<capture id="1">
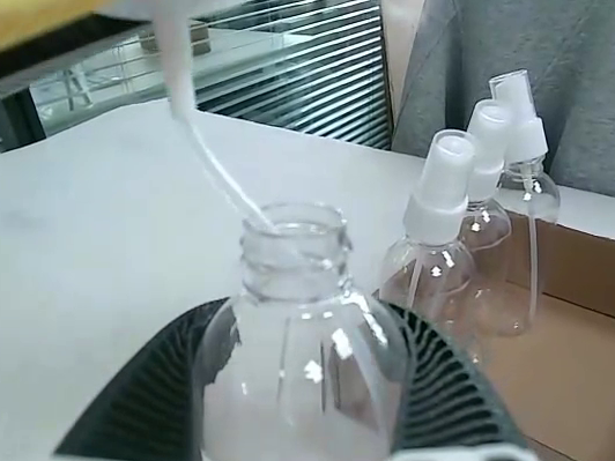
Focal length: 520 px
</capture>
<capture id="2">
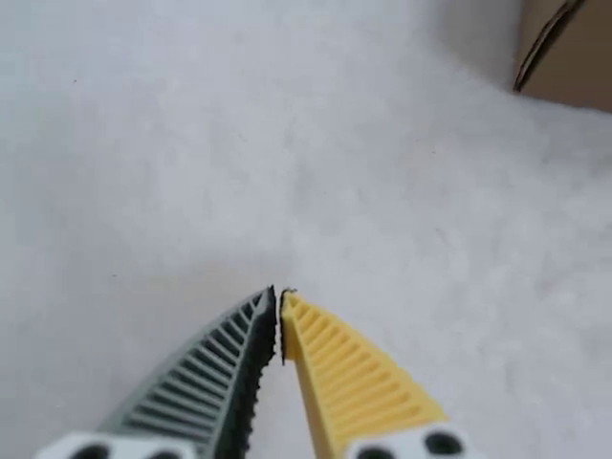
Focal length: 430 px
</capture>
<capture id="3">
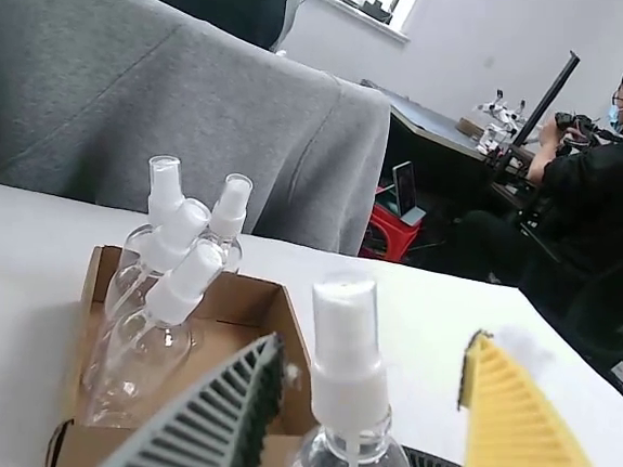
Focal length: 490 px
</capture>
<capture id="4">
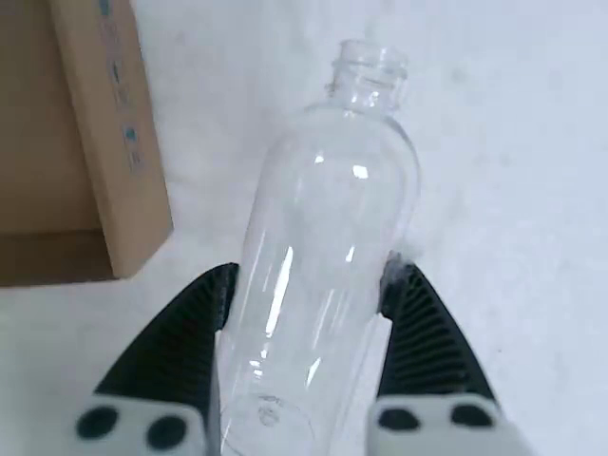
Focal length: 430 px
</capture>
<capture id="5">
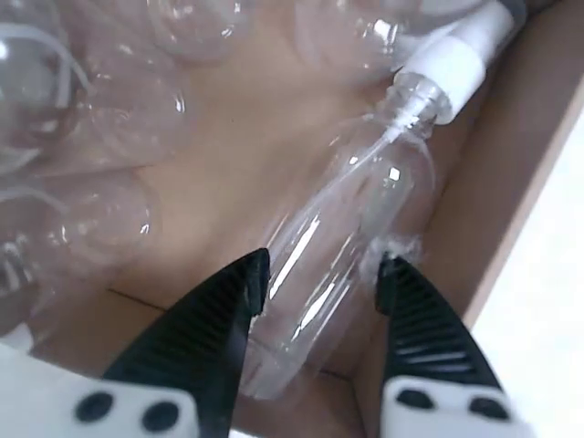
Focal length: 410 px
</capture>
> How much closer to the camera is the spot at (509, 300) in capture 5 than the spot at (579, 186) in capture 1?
25.1 centimeters
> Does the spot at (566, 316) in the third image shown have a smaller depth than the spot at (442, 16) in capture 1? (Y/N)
N
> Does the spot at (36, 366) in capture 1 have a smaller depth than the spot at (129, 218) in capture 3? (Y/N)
Y
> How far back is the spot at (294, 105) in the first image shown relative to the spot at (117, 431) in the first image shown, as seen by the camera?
91.1 centimeters
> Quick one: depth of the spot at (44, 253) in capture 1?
43.4 centimeters
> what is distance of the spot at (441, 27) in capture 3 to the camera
273.5 centimeters
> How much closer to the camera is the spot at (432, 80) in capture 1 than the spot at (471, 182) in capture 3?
141.8 centimeters
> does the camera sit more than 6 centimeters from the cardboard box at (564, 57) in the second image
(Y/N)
Y
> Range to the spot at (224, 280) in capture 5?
11.9 centimeters
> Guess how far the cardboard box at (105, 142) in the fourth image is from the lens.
14.6 centimeters
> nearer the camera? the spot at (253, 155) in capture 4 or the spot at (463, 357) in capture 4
The spot at (463, 357) in capture 4
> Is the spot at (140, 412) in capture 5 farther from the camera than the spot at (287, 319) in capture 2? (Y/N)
N
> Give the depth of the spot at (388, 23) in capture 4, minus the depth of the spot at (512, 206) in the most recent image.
6.1 centimeters
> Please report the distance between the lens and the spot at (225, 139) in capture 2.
17.6 centimeters
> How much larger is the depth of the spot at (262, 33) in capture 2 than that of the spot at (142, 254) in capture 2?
2.5 centimeters
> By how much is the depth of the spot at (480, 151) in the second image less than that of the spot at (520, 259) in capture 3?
124.2 centimeters
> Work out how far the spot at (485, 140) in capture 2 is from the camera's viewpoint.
16.7 centimeters
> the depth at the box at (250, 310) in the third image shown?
41.8 centimeters
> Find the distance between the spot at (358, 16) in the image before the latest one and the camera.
17.4 centimeters
